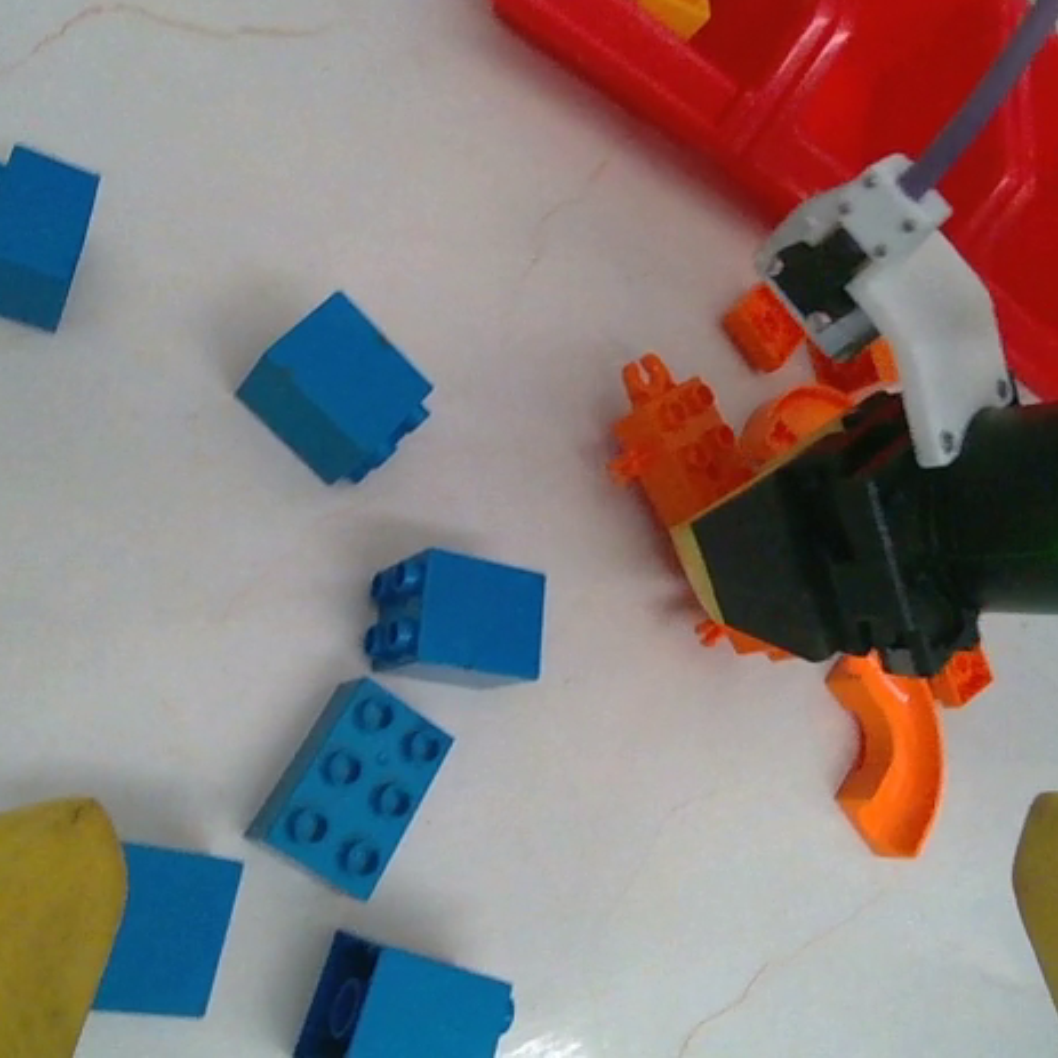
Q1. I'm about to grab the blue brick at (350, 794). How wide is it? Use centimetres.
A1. 3.4

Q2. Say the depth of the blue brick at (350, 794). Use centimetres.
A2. 22.9

